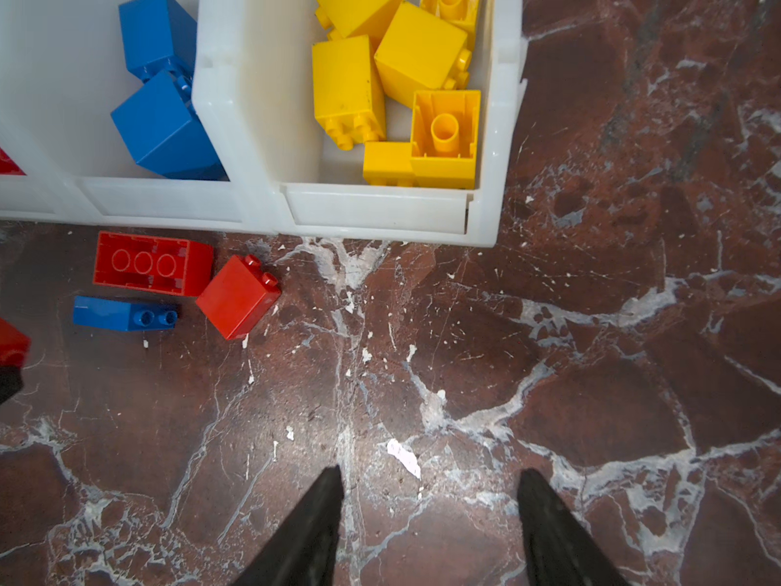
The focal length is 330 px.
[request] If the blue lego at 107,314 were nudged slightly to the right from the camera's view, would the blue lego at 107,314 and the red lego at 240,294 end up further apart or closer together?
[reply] closer together
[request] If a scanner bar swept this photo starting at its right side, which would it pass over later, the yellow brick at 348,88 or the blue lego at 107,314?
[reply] the blue lego
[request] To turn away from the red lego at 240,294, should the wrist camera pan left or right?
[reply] right
